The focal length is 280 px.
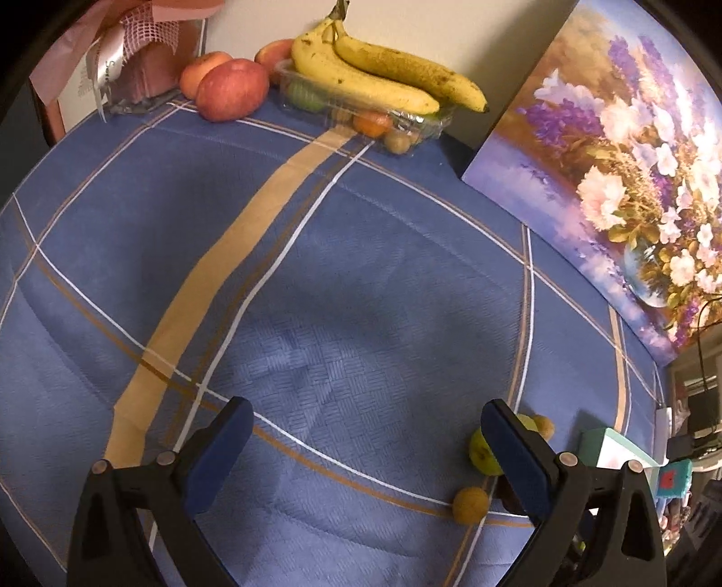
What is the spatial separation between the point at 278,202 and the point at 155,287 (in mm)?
106

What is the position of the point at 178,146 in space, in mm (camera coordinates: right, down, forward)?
(-176, -162, 179)

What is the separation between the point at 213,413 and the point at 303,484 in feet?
0.203

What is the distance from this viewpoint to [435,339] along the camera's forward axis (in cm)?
18.1

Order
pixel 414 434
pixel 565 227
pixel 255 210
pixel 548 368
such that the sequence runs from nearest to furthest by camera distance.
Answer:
pixel 414 434, pixel 255 210, pixel 548 368, pixel 565 227

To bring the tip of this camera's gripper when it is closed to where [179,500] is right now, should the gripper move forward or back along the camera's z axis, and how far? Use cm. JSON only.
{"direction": "back", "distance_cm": 8.6}

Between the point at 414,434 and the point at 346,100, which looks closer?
the point at 414,434

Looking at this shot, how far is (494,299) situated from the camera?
0.690 feet

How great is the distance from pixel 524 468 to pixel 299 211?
0.650 feet

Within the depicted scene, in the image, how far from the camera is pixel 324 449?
13.8cm

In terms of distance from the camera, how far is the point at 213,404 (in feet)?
0.420

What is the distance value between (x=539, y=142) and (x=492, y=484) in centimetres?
31.3

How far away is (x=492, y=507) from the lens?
151 millimetres

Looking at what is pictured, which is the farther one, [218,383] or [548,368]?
[548,368]

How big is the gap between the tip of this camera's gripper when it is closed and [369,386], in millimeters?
28

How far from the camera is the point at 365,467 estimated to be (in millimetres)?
141

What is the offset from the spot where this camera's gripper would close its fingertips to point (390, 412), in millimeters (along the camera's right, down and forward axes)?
(15, 21, 26)

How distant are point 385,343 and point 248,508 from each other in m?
0.128

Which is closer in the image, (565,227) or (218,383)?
(218,383)

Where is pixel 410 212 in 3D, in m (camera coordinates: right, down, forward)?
(0.038, -0.087, 0.217)

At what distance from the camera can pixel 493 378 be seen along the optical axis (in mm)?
185

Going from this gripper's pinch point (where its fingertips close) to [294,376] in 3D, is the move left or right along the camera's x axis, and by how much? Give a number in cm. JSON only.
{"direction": "left", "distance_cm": 3.9}

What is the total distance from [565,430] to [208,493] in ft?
0.882

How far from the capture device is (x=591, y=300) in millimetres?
274

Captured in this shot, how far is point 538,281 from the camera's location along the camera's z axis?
0.241 metres

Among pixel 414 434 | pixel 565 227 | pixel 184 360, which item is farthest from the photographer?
pixel 565 227

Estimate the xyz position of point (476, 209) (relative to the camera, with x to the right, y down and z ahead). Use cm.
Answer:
(11.3, -11.0, 25.0)
